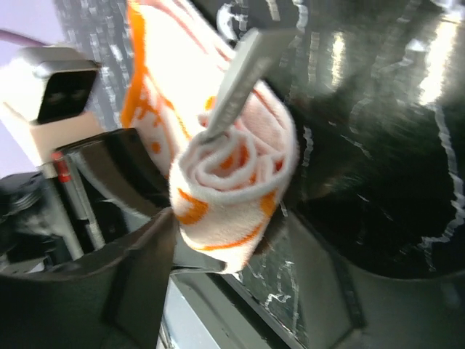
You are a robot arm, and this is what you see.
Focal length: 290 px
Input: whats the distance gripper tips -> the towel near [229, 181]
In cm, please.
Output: Roughly 3.4 centimeters.
